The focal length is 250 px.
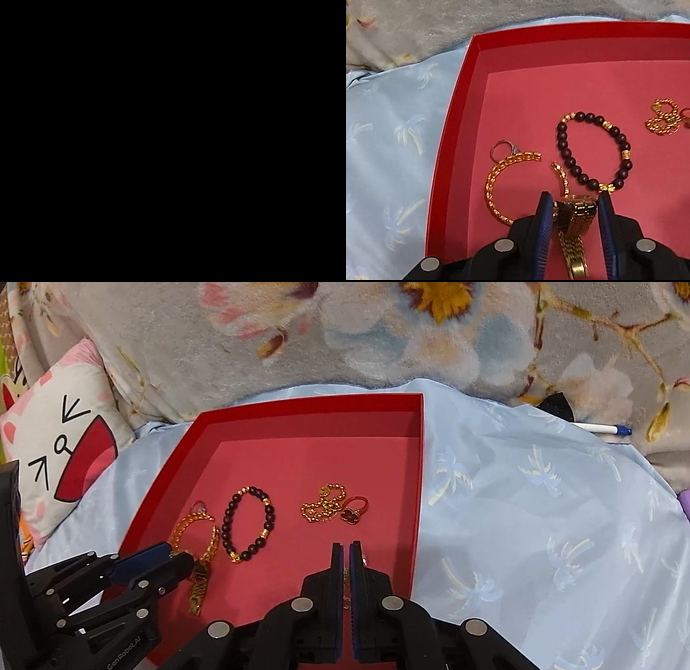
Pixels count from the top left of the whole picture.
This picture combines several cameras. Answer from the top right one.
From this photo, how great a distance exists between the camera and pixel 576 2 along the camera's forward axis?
0.268 metres

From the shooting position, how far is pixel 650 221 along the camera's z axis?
0.143 meters

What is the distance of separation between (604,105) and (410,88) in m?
0.225

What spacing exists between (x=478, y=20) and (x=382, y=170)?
0.217 metres

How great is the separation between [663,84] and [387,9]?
351 millimetres

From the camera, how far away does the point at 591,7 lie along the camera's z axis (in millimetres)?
271

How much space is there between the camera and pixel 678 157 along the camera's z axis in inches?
6.35

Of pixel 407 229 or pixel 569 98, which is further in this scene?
pixel 569 98

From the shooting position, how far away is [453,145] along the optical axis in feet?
0.544

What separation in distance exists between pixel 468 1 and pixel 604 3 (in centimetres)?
17.2

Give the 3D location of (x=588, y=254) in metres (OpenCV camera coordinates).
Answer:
(0.041, 0.073, 0.141)

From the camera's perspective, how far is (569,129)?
19.5 cm

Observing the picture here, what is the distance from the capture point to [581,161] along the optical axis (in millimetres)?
178

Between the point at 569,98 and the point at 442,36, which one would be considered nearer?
the point at 569,98

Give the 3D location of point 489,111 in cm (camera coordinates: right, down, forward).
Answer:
(-2.6, -2.6, 22.3)

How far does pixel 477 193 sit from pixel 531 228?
0.093 m

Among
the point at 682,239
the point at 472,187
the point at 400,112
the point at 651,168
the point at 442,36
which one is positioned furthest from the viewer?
the point at 442,36

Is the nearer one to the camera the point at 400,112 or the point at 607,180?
the point at 607,180

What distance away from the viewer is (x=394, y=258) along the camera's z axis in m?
0.164

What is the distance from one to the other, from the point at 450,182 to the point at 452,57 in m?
0.207

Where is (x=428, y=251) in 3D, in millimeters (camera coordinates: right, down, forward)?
(-50, 57, 116)

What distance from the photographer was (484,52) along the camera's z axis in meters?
0.230

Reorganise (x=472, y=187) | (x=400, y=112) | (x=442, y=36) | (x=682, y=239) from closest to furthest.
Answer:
1. (x=682, y=239)
2. (x=472, y=187)
3. (x=400, y=112)
4. (x=442, y=36)
